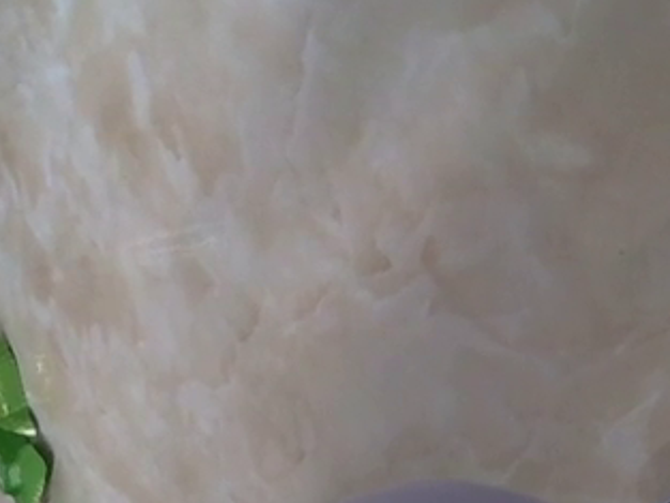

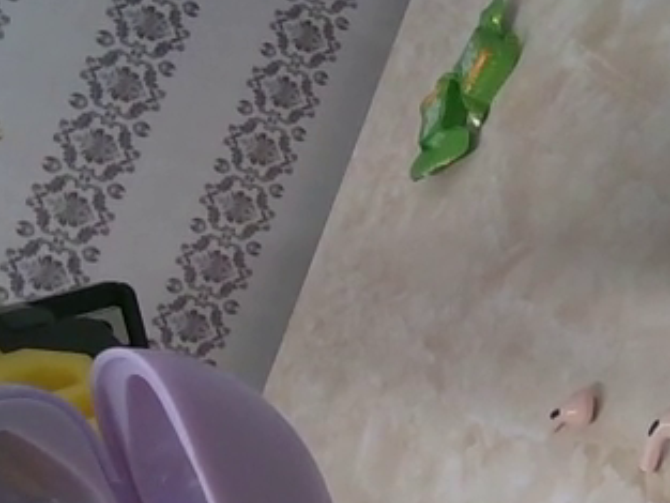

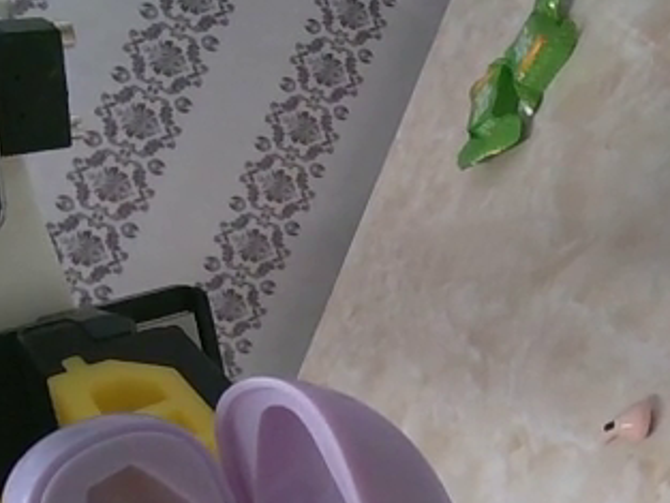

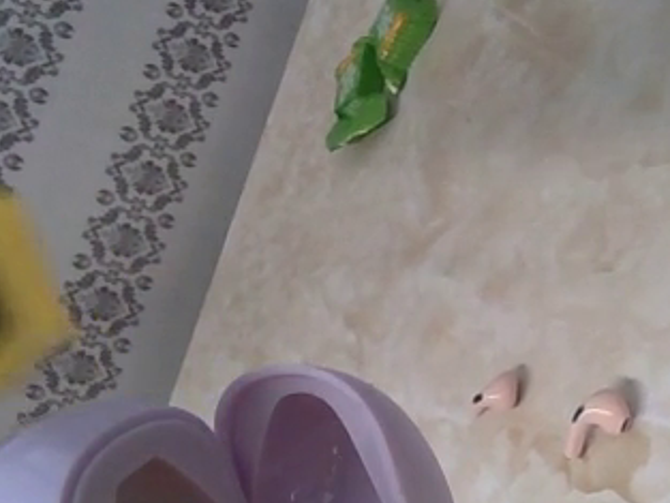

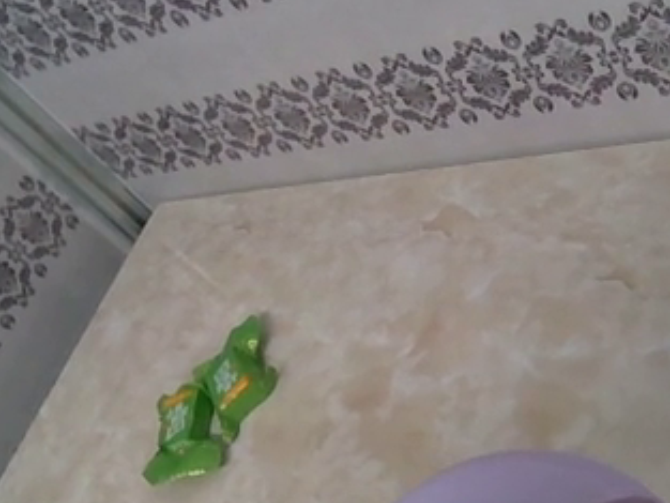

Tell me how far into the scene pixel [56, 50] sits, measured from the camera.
74.1 centimeters
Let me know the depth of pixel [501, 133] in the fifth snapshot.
61.1 centimeters
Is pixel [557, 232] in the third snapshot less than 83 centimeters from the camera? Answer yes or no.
yes
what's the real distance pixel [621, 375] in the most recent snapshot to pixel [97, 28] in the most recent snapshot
48.5 centimeters
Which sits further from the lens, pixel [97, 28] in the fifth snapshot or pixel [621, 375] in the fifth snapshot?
pixel [97, 28] in the fifth snapshot
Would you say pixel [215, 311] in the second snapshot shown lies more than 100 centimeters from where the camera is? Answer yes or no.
no
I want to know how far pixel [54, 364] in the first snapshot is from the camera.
43.9 centimeters
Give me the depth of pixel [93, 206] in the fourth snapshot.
77.1 centimeters
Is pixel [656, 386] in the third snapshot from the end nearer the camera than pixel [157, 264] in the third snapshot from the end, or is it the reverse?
pixel [656, 386] in the third snapshot from the end
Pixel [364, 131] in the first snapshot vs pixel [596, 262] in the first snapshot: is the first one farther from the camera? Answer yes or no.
yes
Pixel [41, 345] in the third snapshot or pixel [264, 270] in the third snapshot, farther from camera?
pixel [264, 270] in the third snapshot
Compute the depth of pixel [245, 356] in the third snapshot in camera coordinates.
79.9 centimeters
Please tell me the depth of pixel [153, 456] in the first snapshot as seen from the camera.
37.4 centimeters
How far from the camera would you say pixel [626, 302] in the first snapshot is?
16.7 centimeters
